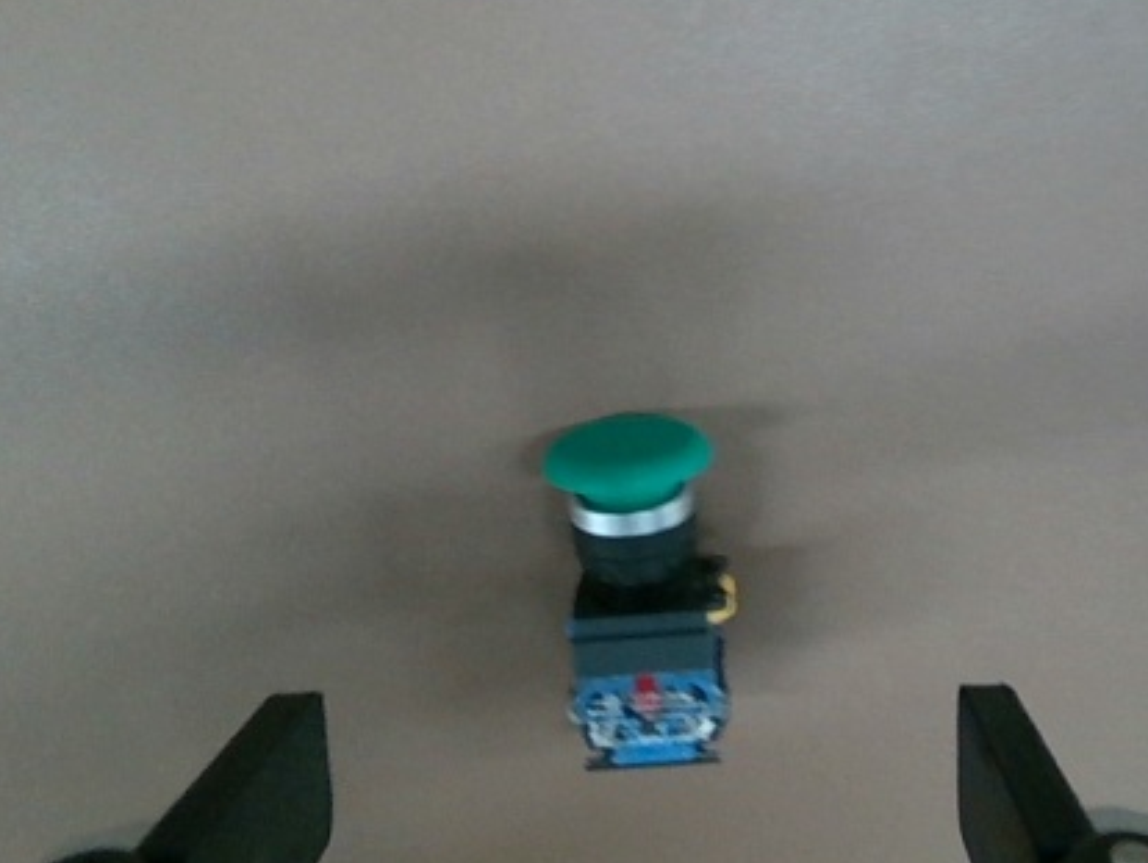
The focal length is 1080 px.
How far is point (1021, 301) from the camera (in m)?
0.257
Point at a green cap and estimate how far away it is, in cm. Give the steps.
Pixel: (625, 464)
Endpoints: (544, 463), (708, 463)
Size in pixels = 708 - 544 = 164 px
Physical size: about 3.7 cm
Depth = focal length * physical size / size in pixels = 1080 * 3.7 / 164 = 24.4 cm
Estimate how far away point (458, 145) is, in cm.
25.0
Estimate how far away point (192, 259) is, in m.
0.254
